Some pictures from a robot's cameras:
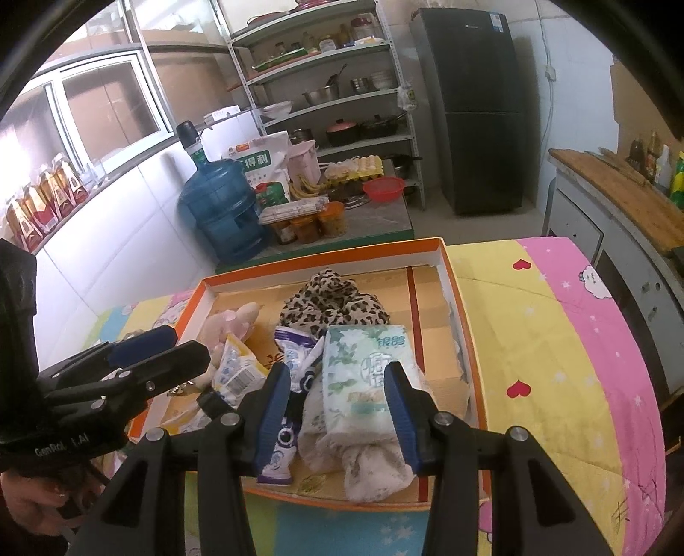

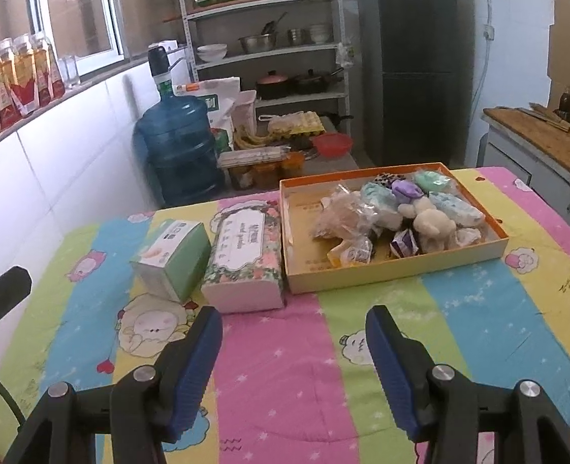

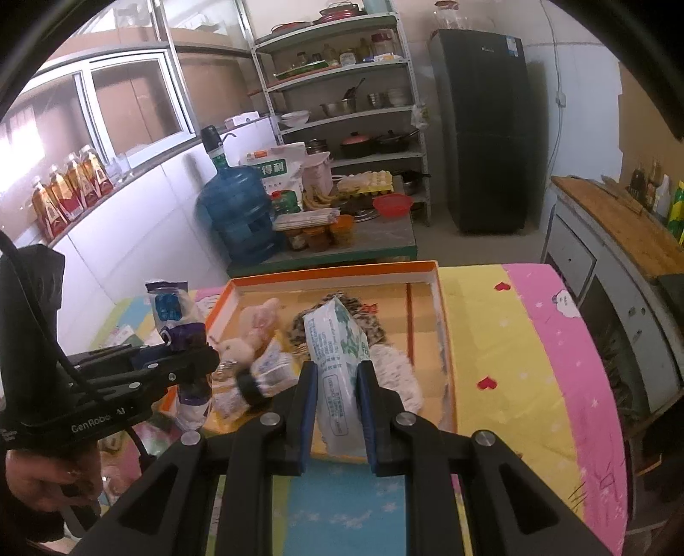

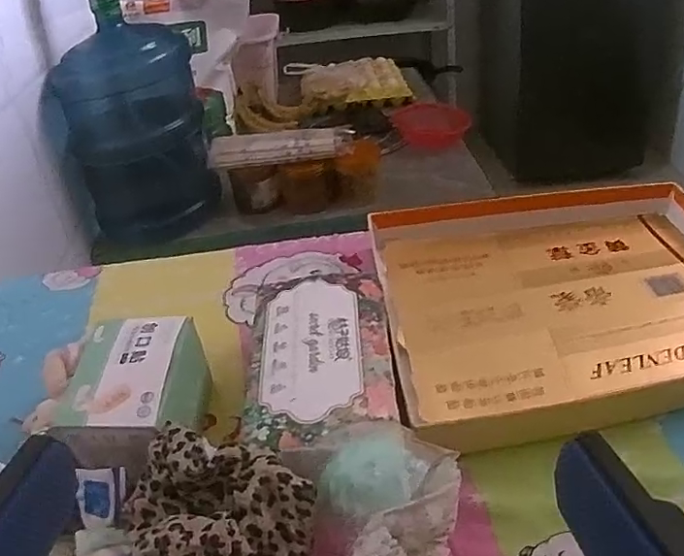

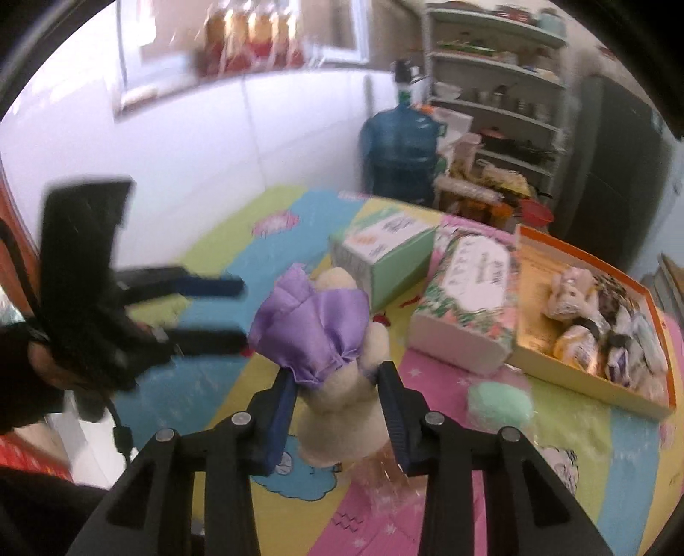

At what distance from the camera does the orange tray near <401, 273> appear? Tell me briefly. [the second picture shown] 35.7 cm from the camera.
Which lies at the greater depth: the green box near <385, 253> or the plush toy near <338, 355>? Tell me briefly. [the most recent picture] The green box.
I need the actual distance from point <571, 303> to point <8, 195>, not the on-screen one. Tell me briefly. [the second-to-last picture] 77.9 cm
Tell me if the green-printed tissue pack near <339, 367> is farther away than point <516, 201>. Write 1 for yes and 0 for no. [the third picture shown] 0
